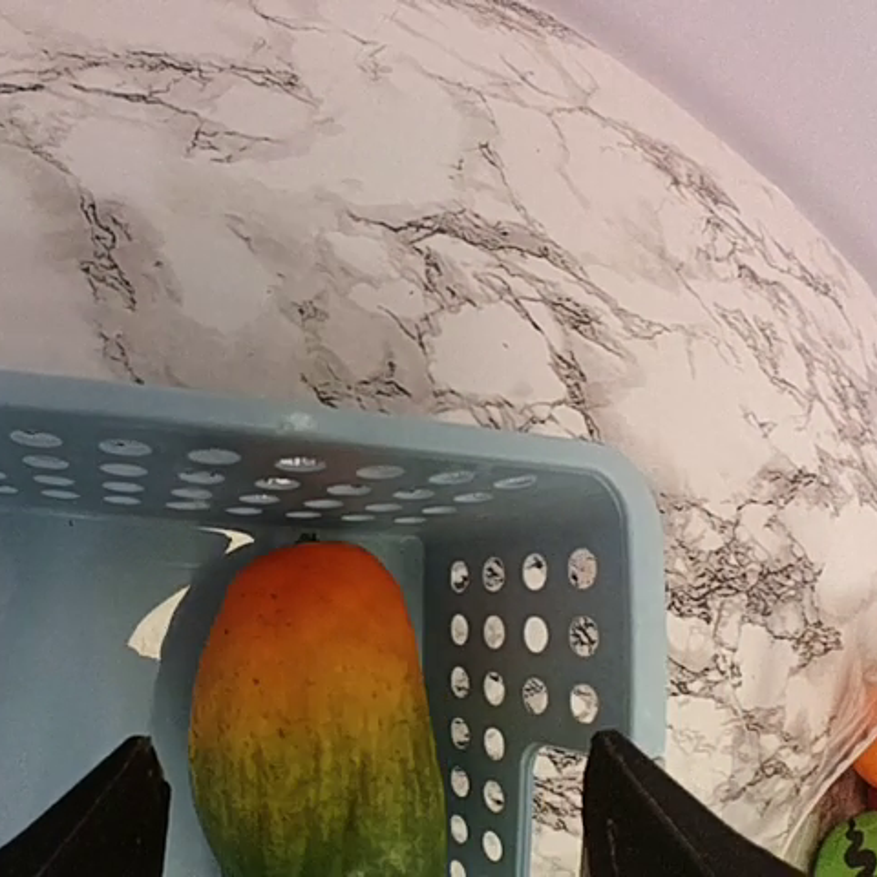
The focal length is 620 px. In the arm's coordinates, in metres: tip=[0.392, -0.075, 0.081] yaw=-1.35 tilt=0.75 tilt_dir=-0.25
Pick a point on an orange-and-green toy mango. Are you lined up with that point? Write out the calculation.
Orange-and-green toy mango: at (313, 713)
Where the gripper would land if lowered straight down: (331, 743)
Offset right in the picture ≈ -0.004 m
Offset up in the picture ≈ 0.006 m
Picture right, in the arm's axes = (cos(yaw), sin(yaw)) = (cos(-1.35), sin(-1.35)) = (0.219, -0.976)
Picture up, in the arm's axes = (-sin(yaw), cos(yaw)) = (0.976, 0.219)
Move = offset right * picture right + offset up * picture up = -0.004 * (0.219, -0.976) + 0.006 * (0.976, 0.219) = (0.005, 0.005) m
Goal = tip + move = (0.392, -0.075) + (0.005, 0.005) = (0.397, -0.070) m
Length of the move = sqrt(0.005^2 + 0.005^2) = 0.007 m
Lined up (within 0.02 m)? 0.007 < 0.02, so yes
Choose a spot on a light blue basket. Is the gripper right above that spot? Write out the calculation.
Light blue basket: at (318, 457)
Where the gripper would land if lowered straight down: (331, 743)
Offset right in the picture ≈ -0.009 m
Offset up in the picture ≈ 0.053 m
Picture right, in the arm's axes = (cos(yaw), sin(yaw)) = (cos(-1.35), sin(-1.35)) = (0.219, -0.976)
Picture up, in the arm's axes = (-sin(yaw), cos(yaw)) = (0.976, 0.219)
Move = offset right * picture right + offset up * picture up = -0.009 * (0.219, -0.976) + 0.053 * (0.976, 0.219) = (0.050, 0.020) m
Goal = tip + move = (0.392, -0.075) + (0.050, 0.020) = (0.442, -0.055) m
Length of the move = sqrt(0.050^2 + 0.020^2) = 0.054 m
Lined up (within 0.02 m)? 0.054 >= 0.02, so no
